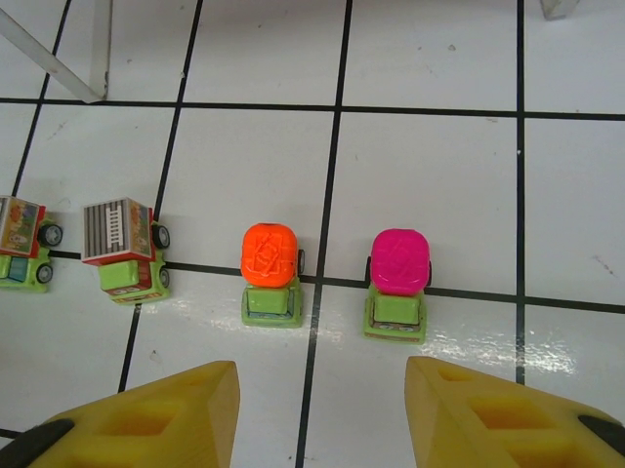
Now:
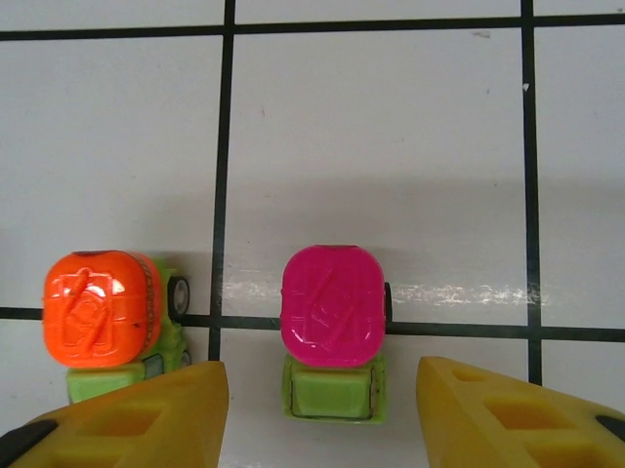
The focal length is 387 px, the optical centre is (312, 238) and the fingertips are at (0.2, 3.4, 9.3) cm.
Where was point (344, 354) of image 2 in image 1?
[406, 284]
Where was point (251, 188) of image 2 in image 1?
[346, 202]
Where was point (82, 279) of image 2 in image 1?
[266, 236]
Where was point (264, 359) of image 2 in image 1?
[347, 304]
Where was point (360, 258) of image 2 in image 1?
[417, 236]
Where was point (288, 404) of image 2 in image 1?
[370, 317]
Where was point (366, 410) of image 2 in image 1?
[416, 320]
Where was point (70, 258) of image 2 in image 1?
[259, 225]
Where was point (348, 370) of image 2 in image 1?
[407, 295]
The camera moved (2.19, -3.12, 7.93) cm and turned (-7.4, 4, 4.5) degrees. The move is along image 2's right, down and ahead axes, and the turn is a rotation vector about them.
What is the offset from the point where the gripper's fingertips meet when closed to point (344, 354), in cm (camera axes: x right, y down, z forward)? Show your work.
In image 1: (406, 284)
Lens distortion: small
With the camera's turn undone = (406, 284) rotated by (7.4, -4, -4.5) degrees = (379, 227)
Shift in y = 227 - 354 = -127 px
Pixels from centre = 227 - 238 = -11 px
Depth = (focal length × move down - pixels from centre × move ahead) / shift = (387 × (-3.12) - (-11) × 7.93) / (-127) = (-1207.44 - (-87.23)) / (-127) = -1120.21 / (-127) = 8.8 cm
Right of the camera = (x - centre x) × depth / focal length = (344 - 312) × 8.8 / 387 = 0.7 cm
Down from the camera = (y - centre y) × depth / focal length = (354 - 238) × 8.8 / 387 = 2.6 cm
Offset = (right, down, depth) - fingertips = (0.7, 2.6, 8.8) - (0.2, 3.4, 9.3) = (0.5, -0.8, -0.5) cm
If I closed now, would that point be between the fingertips? yes
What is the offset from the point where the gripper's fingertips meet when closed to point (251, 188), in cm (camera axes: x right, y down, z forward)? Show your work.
In image 1: (346, 202)
Lens distortion: small
With the camera's turn undone = (346, 202) rotated by (7.4, -4, -4.5) degrees = (314, 149)
Shift in x = 314 - 251 = 63 px
Pixels from centre = 314 - 312 = 2 px
Depth = (focal length × move right - pixels from centre × move ahead) / shift = (387 × 2.19 - 2 × 7.93) / 63 = (847.53 - 15.86) / 63 = 831.67 / 63 = 13.2 cm
Right of the camera = (x - centre x) × depth / focal length = (251 - 312) × 13.2 / 387 = -2.1 cm
Down from the camera = (y - centre y) × depth / focal length = (188 - 238) × 13.2 / 387 = -1.7 cm
Offset = (right, down, depth) - fingertips = (-2.1, -1.7, 13.2) - (0.2, 3.4, 9.3) = (-2.3, -5.1, 3.9) cm
If I closed now, would that point be between the fingertips? no
